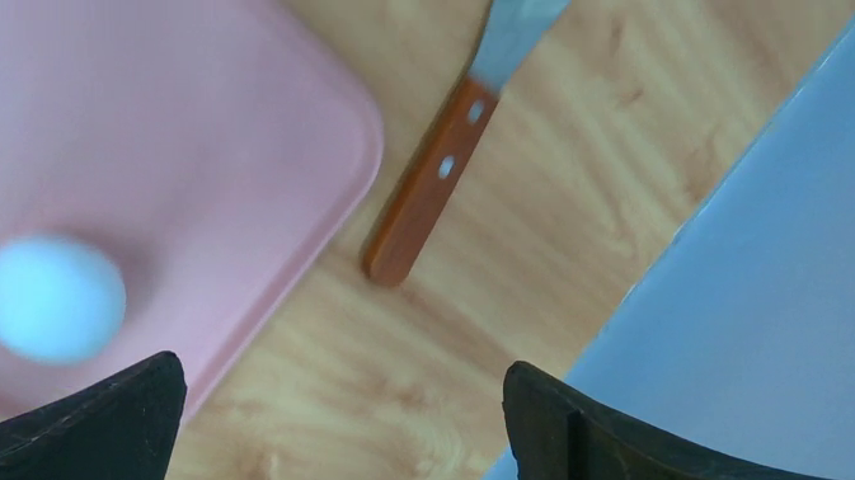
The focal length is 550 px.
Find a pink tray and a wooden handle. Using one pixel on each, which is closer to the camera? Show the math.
Pink tray: at (156, 126), depth ≈ 23.4 cm
Wooden handle: at (433, 172), depth ≈ 27.5 cm
Comparison: 23.4 < 27.5
Answer: pink tray
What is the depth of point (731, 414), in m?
0.35
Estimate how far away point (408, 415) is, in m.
0.35
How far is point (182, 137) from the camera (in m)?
0.24
